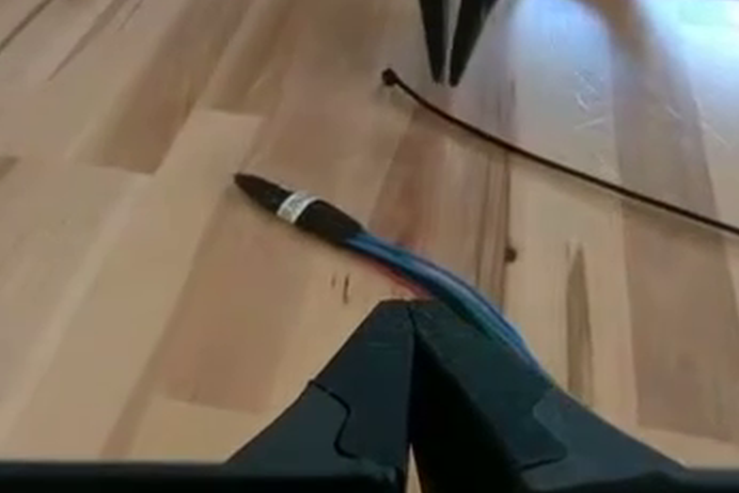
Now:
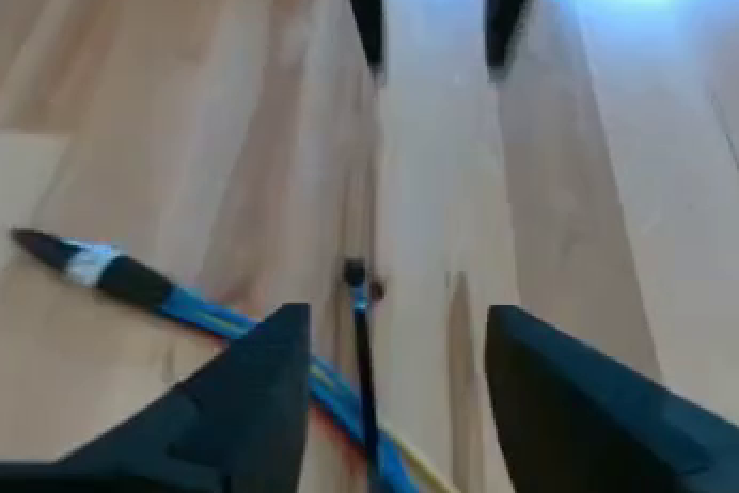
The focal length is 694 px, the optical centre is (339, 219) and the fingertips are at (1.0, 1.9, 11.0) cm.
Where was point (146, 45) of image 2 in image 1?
[323, 54]
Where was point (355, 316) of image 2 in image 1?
[492, 272]
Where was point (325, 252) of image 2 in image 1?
[470, 220]
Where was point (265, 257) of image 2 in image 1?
[422, 218]
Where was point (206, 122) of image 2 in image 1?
[374, 115]
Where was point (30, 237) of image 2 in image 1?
[250, 182]
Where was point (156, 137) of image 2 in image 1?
[335, 123]
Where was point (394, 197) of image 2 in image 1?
[525, 187]
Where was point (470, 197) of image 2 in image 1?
[589, 194]
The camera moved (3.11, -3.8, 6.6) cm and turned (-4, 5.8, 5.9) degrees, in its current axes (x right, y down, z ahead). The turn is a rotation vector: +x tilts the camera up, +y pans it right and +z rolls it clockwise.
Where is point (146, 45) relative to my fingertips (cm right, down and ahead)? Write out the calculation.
In image 1: (323, 54)
Lens distortion: small
Without the rotation = (323, 54) rotated by (4, -5.8, -5.9) degrees = (231, 6)
Disparity in x = 231 − 146 = 85 px
Pixels from centre = 231 − 339 = -108 px
Depth = (focal length × move right − pixels from centre × move ahead) ÷ disparity = (694 × 3.11 − (-108) × 6.6) ÷ 85 = (2158.34 − (-712.8)) ÷ 85 = 2871.14 ÷ 85 = 33.8 cm
Right of the camera = (x − centre x) × depth ÷ focal length = (146 − 339) × 33.8 ÷ 694 = -9.4 cm
Down from the camera = (y − centre y) × depth ÷ focal length = (45 − 219) × 33.8 ÷ 694 = -8.5 cm
From the fingertips = (right, down, depth) − fingertips = (-9.4, -8.5, 33.8) − (1.0, 1.9, 11.0) = (-10.4, -10.4, 22.8) cm
Between the fingers? no
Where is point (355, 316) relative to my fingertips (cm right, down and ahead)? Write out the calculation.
In image 1: (492, 272)
Lens distortion: small
Without the rotation = (492, 272) rotated by (4, -5.8, -5.9) degrees = (422, 211)
Disparity in y = 211 − 316 = -105 px
Pixels from centre = 211 − 219 = -8 px
Depth = (focal length × move down − pixels from centre × move ahead) ÷ disparity = (694 × (-3.8) − (-8) × 6.6) ÷ (-105) = (-2637.2 − (-52.8)) ÷ (-105) = -2584.4 ÷ (-105) = 24.6 cm
Right of the camera = (x − centre x) × depth ÷ focal length = (355 − 339) × 24.6 ÷ 694 = 0.6 cm
Down from the camera = (y − centre y) × depth ÷ focal length = (316 − 219) × 24.6 ÷ 694 = 3.4 cm
From the fingertips = (right, down, depth) − fingertips = (0.6, 3.4, 24.6) − (1.0, 1.9, 11.0) = (-0.4, 1.5, 13.6) cm
Between the fingers? no
